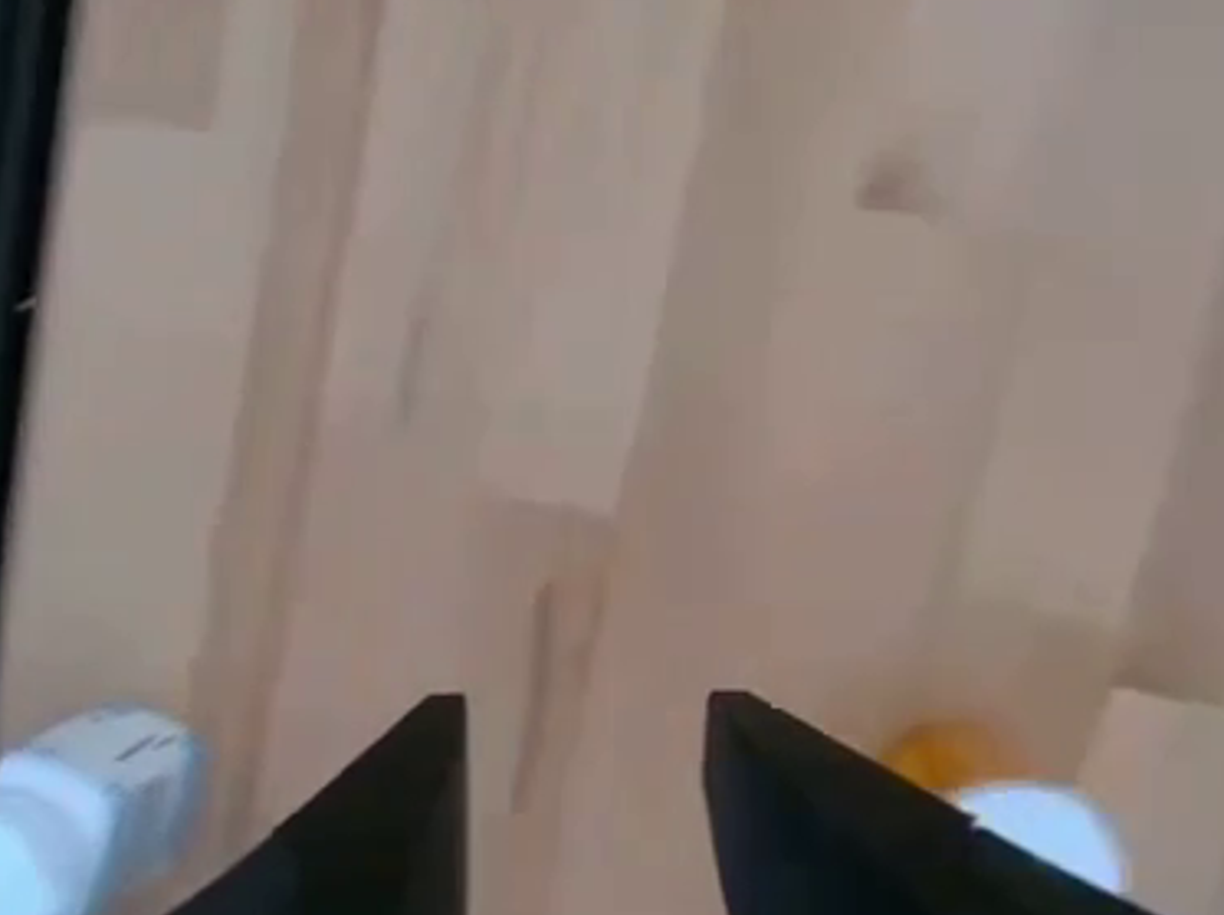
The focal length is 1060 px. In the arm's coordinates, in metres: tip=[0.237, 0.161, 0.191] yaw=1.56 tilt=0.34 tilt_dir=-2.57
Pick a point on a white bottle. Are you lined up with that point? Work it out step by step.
White bottle: pixel (44, 834)
Spot straight below the gripper: (683, 573)
Error right in the image ≈ -0.155 m
Error up in the image ≈ -0.063 m
Image right, in the arm's axes = (cos(yaw), sin(yaw)) = (cos(1.56), sin(1.56)) = (0.011, 1.000)
Image up, in the arm's axes = (-sin(yaw), cos(yaw)) = (-1.000, 0.011)
Move = error right × image right + error up × image up = -0.155 × (0.011, 1.000) + (-0.063) × (-1.000, 0.011) = (0.061, -0.156) m
Target = tip + move = (0.237, 0.161) + (0.061, -0.156) = (0.298, 0.005) m
Distance to move = √(0.061² + (-0.156)²) = 0.168 m
Lined up (within 0.02 m)? 0.168 ≥ 0.02, so no
